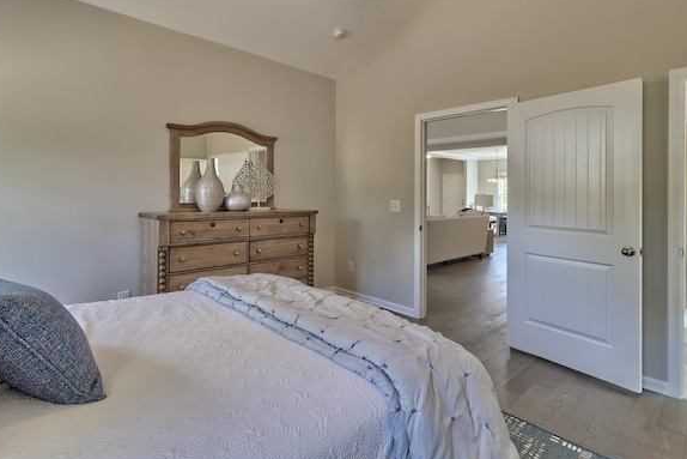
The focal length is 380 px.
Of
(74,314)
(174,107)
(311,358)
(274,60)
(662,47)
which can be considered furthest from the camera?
(274,60)

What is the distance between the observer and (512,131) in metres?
2.93

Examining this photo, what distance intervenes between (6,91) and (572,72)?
12.6ft

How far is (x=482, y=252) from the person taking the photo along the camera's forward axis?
759 centimetres

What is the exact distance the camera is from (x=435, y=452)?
0.97 m

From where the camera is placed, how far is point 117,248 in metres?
3.05

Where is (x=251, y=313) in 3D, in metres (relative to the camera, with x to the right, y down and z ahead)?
(-0.37, 0.34, 1.55)

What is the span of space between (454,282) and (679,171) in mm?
3411

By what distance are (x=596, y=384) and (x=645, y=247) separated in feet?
3.05

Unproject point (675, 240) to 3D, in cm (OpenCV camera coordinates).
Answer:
(198, 6, 227)

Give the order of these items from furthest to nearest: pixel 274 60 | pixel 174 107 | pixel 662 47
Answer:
pixel 274 60 > pixel 174 107 > pixel 662 47

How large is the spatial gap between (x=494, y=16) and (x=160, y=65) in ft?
9.09

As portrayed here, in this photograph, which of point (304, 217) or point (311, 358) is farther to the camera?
point (304, 217)

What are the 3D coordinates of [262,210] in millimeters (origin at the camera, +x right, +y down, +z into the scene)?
(-758, -179, 3610)

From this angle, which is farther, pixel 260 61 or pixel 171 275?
pixel 260 61

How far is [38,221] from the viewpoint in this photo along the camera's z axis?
269cm

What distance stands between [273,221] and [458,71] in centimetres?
211

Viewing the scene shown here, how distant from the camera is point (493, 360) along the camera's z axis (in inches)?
111

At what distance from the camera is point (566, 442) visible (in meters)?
1.86

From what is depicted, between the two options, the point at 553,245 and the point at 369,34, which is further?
the point at 369,34

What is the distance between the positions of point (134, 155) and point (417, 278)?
8.98 ft

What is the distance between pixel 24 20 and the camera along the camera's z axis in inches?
103

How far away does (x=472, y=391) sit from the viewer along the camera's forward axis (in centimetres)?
113
